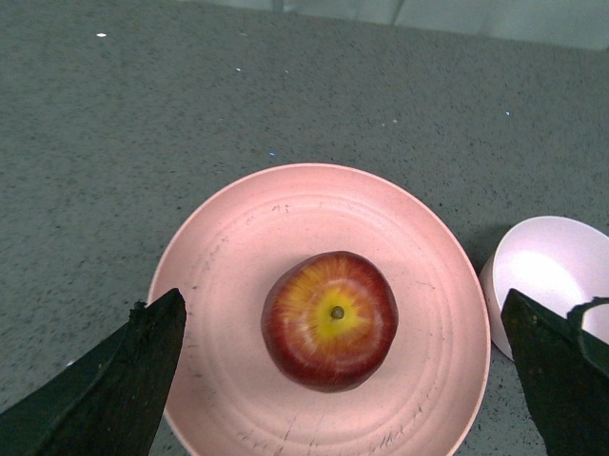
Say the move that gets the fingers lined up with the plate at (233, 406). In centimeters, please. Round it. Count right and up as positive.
-5, -15

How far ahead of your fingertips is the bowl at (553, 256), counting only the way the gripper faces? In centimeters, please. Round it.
18

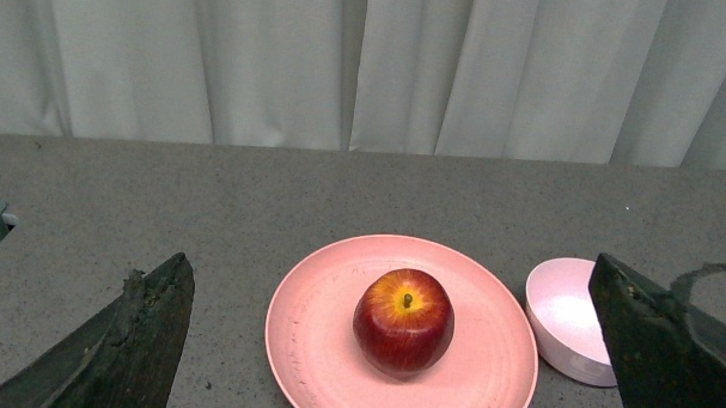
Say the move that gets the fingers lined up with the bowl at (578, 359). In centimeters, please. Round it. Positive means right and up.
18, -25

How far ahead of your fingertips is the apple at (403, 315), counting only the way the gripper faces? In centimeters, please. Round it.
18

